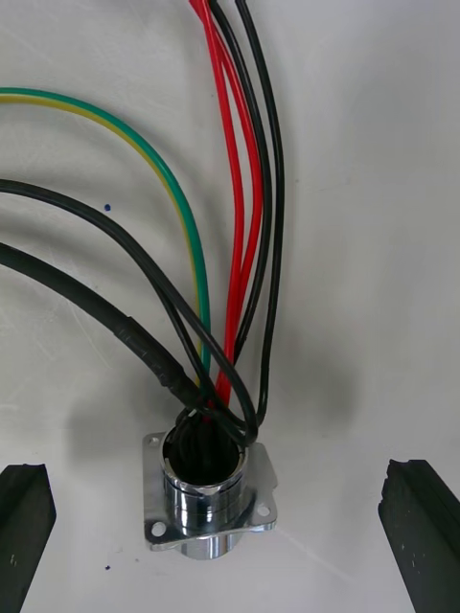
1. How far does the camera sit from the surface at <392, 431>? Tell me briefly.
Looks like 11.5 centimeters.
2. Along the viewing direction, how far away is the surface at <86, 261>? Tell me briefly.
Somewhere near 10.0 centimeters.
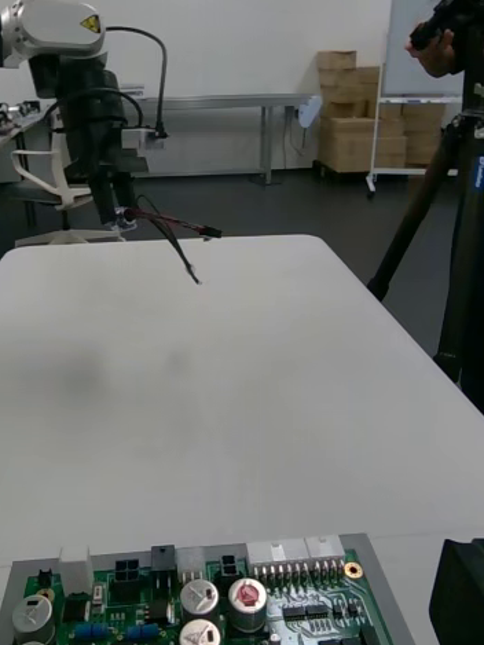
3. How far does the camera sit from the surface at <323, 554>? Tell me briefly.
Looks like 28.3 centimeters.
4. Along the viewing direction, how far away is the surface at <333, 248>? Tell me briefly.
Somewhere near 354.0 centimeters.
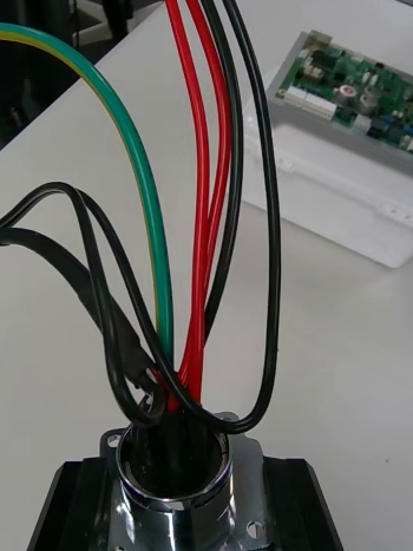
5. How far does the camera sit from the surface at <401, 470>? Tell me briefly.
Looks like 42.4 centimeters.
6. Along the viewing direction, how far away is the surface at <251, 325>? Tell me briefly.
Somewhere near 47.6 centimeters.
